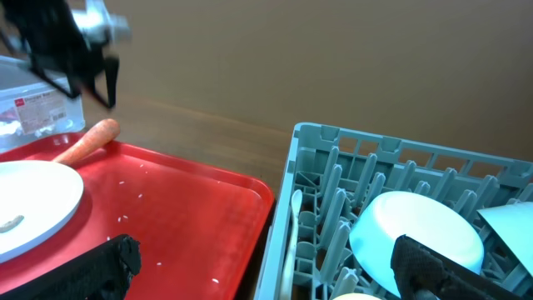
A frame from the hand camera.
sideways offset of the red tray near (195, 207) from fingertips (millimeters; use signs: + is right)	-95
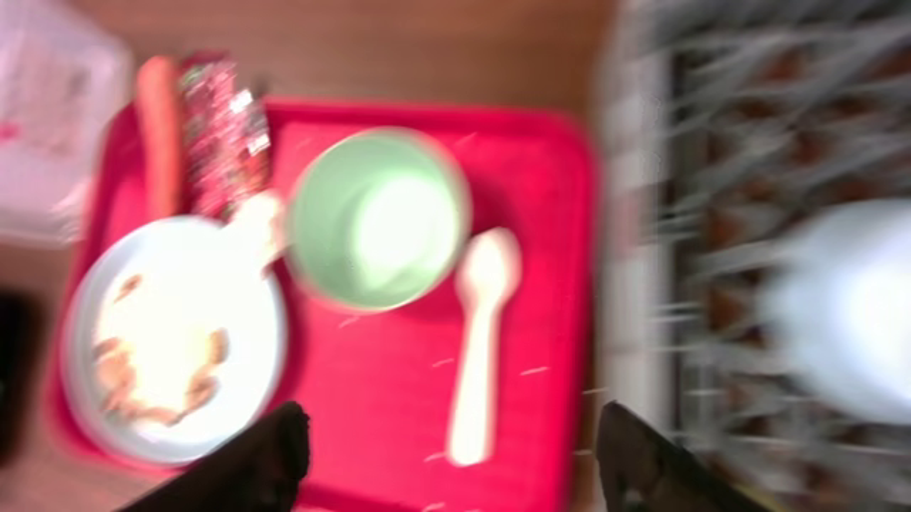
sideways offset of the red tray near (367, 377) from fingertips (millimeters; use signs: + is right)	-62
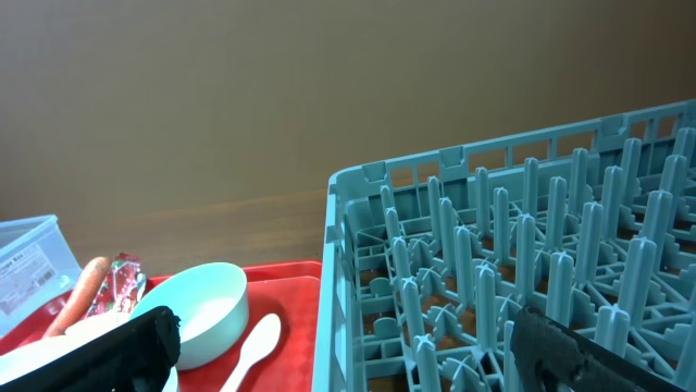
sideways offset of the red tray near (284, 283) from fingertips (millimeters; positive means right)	-73
